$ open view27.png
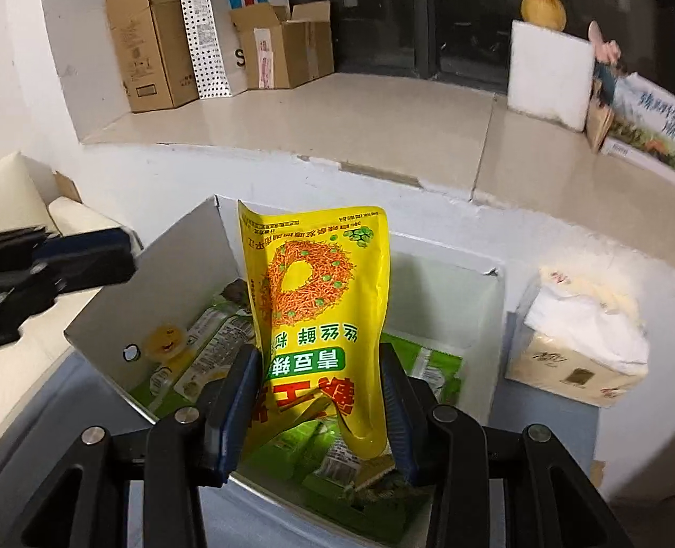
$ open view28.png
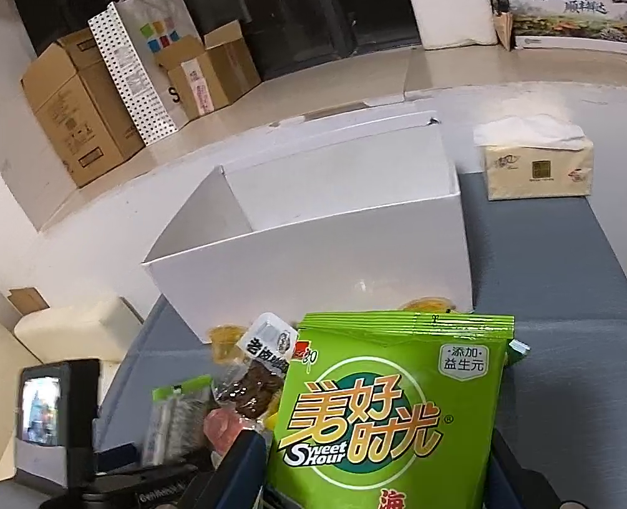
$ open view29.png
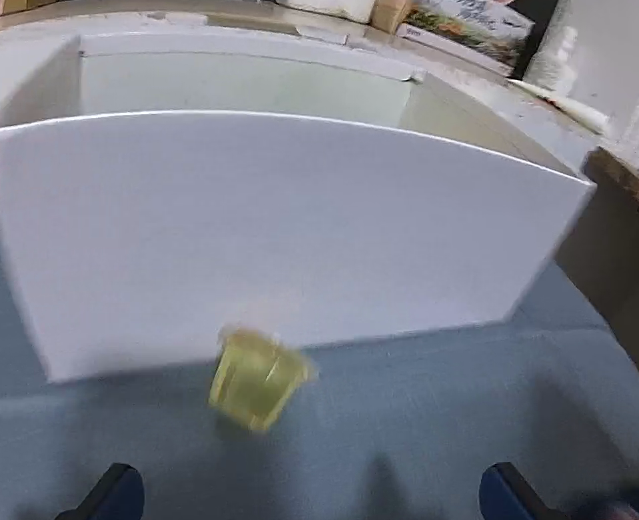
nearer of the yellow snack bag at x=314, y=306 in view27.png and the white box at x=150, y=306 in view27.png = The yellow snack bag.
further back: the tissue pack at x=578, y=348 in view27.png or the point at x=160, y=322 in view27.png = The point at x=160, y=322 in view27.png.
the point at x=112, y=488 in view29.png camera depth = 80 mm.
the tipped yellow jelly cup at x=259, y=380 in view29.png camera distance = 155 mm.
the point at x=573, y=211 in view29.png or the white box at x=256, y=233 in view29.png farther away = The point at x=573, y=211 in view29.png.
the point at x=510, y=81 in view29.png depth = 665 mm.
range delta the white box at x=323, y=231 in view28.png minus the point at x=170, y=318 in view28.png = -186 mm.
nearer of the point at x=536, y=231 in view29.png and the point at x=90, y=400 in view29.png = The point at x=90, y=400 in view29.png.
